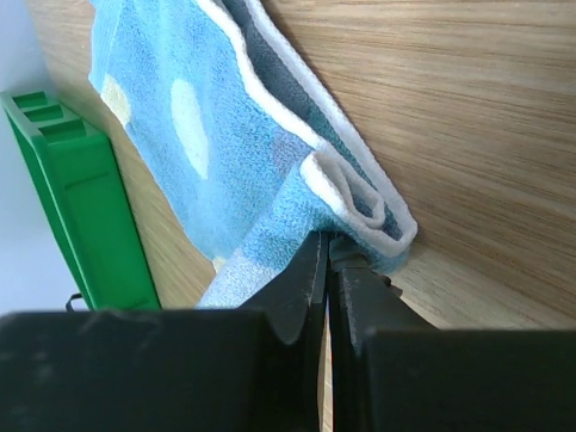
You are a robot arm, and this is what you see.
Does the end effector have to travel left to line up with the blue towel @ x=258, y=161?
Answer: yes
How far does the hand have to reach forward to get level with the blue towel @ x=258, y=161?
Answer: Roughly 3.2 cm ahead of the tips.
